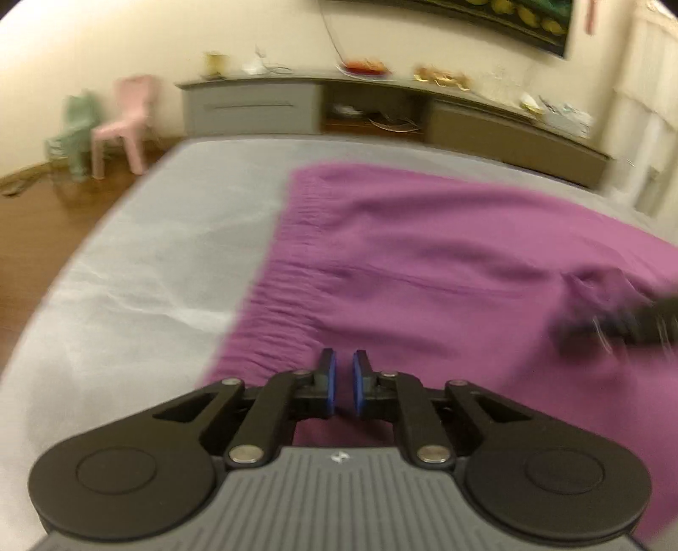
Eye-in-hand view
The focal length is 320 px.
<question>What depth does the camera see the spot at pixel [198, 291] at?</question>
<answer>189 millimeters from the camera.</answer>
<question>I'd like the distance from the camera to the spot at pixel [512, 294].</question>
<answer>Maybe 190 millimeters.</answer>
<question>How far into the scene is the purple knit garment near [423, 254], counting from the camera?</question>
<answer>208 millimeters from the camera.</answer>
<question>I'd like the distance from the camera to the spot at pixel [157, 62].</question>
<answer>About 1160 millimeters.</answer>
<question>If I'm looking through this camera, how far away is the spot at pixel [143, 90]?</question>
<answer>About 1228 millimeters.</answer>
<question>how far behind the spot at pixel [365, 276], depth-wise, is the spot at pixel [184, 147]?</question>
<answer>By about 187 millimeters.</answer>
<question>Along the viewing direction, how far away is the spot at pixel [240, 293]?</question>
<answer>192 millimeters, roughly.</answer>
